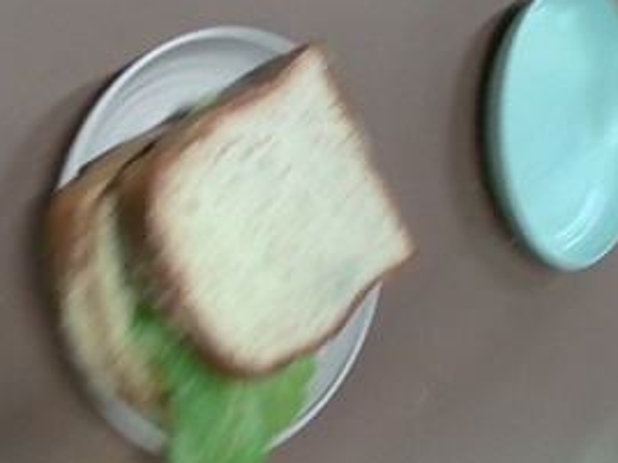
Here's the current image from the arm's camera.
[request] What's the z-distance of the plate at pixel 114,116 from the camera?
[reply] 0.386 m.
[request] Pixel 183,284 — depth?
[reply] 0.334 m.
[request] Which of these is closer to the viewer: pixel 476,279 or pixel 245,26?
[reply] Pixel 245,26.
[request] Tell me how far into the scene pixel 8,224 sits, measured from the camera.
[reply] 0.358 m.
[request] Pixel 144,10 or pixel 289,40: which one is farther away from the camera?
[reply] Pixel 289,40.
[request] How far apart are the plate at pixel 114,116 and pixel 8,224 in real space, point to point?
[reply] 0.067 m.
